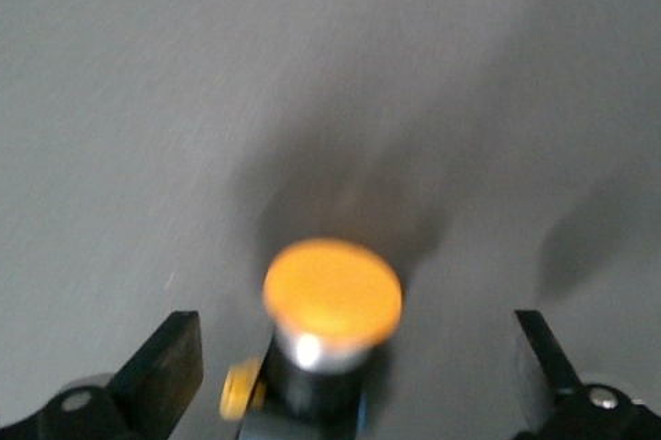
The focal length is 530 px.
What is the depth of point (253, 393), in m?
0.15
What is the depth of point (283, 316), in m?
0.15
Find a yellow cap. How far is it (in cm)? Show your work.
Pixel: (330, 290)
Edge pixels: (268, 271), (400, 314)
Apparent size = sqrt((400 - 268)^2 + (314 - 271)^2) = 139 px
Physical size ≈ 4.0 cm
Distance = focal length * physical size / apparent size = 530 * 4.0 / 139 = 15.3 cm
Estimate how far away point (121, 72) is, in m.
0.16
